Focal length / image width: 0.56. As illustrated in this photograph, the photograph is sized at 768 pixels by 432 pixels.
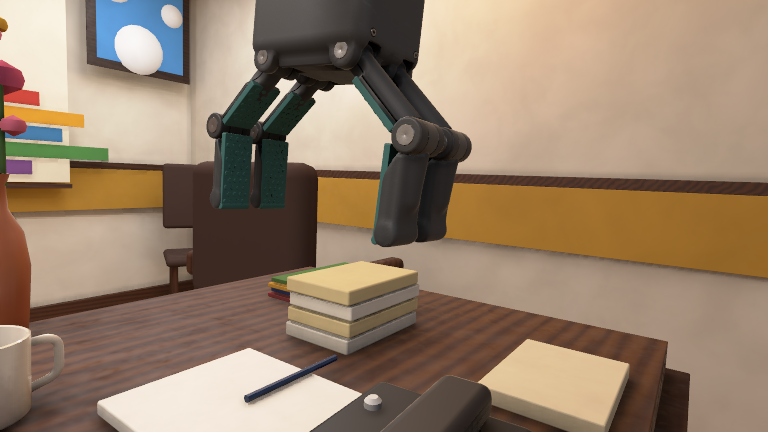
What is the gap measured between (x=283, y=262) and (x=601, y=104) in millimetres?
1523

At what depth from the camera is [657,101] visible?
181.0cm

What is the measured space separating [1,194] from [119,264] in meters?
3.114

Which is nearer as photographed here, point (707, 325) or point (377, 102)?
point (377, 102)

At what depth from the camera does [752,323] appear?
1668mm

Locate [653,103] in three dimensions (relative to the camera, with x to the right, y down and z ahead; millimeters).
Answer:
(1121, -468, 1819)

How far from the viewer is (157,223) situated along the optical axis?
12.011 feet

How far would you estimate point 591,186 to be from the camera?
1945 mm

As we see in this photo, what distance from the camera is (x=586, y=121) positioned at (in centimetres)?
197.1

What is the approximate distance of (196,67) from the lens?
373.3 centimetres

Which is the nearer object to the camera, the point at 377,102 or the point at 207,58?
the point at 377,102

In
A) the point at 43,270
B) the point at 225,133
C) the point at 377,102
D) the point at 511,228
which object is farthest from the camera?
the point at 43,270

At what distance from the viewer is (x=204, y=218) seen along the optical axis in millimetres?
1916

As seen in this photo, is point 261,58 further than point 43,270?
No

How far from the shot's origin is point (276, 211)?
1.637 m

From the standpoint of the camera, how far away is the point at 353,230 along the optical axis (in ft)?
9.198

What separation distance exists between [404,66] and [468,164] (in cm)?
213.3

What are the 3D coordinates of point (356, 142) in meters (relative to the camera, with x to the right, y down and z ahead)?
(-0.173, -0.463, 2.753)

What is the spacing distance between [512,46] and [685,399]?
1817 mm

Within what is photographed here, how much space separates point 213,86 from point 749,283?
11.987 feet

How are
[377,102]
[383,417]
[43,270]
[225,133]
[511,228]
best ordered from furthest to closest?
[43,270], [511,228], [383,417], [225,133], [377,102]

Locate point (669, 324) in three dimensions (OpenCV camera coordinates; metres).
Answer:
(1.192, 0.453, 1.825)

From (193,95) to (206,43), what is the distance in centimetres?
45.3
